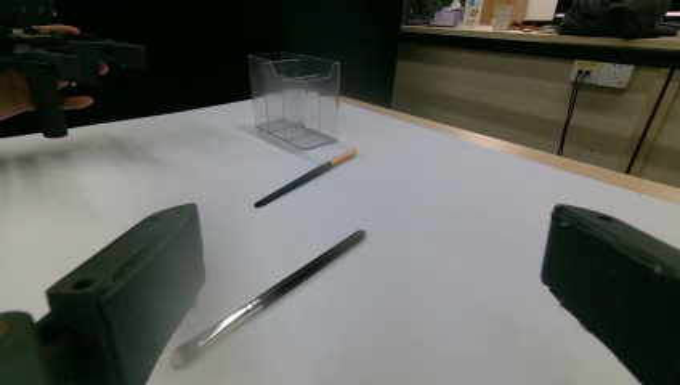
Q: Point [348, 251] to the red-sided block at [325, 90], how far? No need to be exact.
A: There isn't a red-sided block in this view.
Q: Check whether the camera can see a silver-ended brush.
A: Yes
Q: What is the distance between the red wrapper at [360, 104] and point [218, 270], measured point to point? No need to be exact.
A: I don't see the red wrapper anywhere in the frame.
